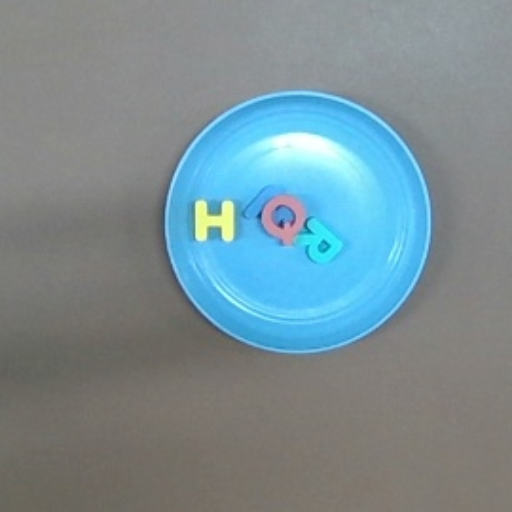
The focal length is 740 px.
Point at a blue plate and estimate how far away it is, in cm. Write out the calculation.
Position in the image: (298, 205)
Endpoints: (165, 221), (429, 221)
Apparent size = 429 - 165 = 264 px
Actual size: about 19.7 cm
Depth = focal length * actual size / apparent size = 740 * 19.7 / 264 = 55.2 cm
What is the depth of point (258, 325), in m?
0.571
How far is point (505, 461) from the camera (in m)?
0.619
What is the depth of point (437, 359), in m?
0.597
